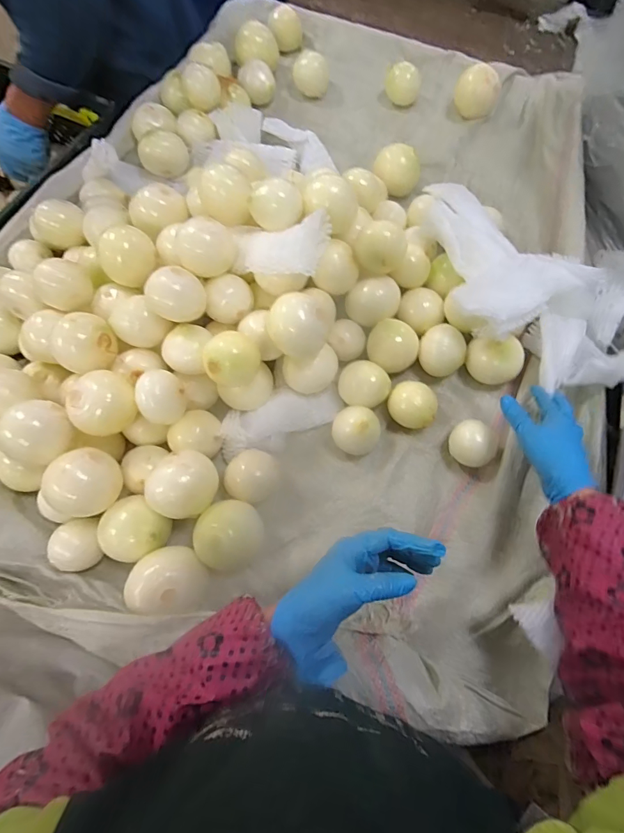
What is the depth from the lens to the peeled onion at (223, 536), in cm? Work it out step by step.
Edge pixels: (228, 499), (228, 572)
True size across the view ≈ 9.2 cm
Size in pixels = 572 - 499 = 73 px
Focal length ≈ 410 px
Distance from the camera = focal length * true size / size in pixels = 410 * 9.2 / 73 = 51.7 cm
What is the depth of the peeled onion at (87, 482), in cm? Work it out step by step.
Edge pixels: (40, 484), (123, 483)
True size across the view ≈ 10.0 cm
Size in pixels = sqrt((123 - 40)^2 + (484 - 483)^2) = 83 px
Distance from the camera = focal length * true size / size in pixels = 410 * 10.0 / 83 = 49.4 cm
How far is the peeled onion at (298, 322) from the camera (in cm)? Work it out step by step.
Edge pixels: (299, 292), (299, 360)
True size across the view ≈ 8.9 cm
Size in pixels = 360 - 292 = 68 px
Distance from the camera = focal length * true size / size in pixels = 410 * 8.9 / 68 = 53.7 cm
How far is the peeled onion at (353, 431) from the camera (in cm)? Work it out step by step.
Edge pixels: (356, 406), (356, 457)
True size across the view ≈ 6.9 cm
Size in pixels = 457 - 406 = 51 px
Distance from the camera = focal length * true size / size in pixels = 410 * 6.9 / 51 = 55.5 cm
